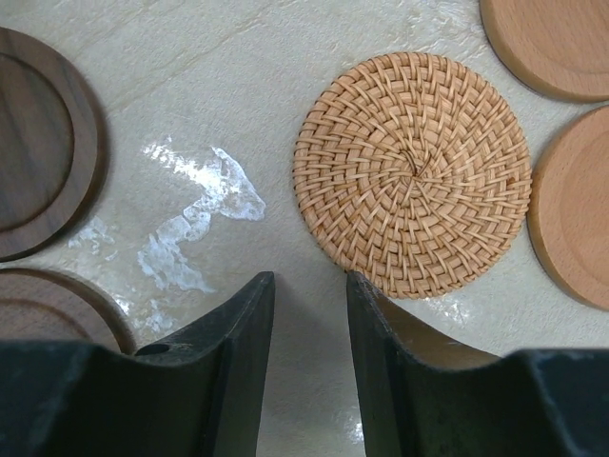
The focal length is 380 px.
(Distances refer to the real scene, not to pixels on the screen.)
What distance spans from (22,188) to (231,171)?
7.9 cm

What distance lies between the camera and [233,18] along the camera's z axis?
15.1cm

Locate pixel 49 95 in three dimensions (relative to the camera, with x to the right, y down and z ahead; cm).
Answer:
(-10.1, -5.3, 14.2)

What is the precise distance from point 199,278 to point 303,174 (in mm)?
59

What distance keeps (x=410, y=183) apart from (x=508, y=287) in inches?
2.46

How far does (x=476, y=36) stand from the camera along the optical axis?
15.8 centimetres

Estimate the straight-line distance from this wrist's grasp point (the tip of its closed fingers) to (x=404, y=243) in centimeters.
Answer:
4.1

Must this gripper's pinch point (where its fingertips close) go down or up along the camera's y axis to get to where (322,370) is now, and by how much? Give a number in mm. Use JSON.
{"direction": "down", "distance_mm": 38}

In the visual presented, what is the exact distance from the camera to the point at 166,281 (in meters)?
0.150

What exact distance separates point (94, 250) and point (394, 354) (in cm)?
13.1

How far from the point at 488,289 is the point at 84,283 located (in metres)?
0.167

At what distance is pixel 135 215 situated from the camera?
14.9 centimetres

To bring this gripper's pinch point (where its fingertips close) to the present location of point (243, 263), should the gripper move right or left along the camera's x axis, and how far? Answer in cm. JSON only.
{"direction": "left", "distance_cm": 2.7}

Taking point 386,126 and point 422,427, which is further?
point 386,126

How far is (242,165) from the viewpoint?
5.98 inches

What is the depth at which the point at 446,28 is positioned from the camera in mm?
157

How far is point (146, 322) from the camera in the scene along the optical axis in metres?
0.150

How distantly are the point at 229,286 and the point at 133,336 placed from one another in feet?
0.143

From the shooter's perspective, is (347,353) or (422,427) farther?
(347,353)

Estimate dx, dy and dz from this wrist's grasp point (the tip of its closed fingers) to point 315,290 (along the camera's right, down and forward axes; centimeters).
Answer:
(0.3, 0.5, 0.5)

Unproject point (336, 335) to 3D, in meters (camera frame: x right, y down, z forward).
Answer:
(0.010, 0.042, 0.155)

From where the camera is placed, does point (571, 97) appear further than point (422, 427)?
Yes

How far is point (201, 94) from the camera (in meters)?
0.151

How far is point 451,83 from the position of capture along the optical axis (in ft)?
0.497

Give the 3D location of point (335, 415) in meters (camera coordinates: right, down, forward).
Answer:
(0.010, 0.075, 0.155)
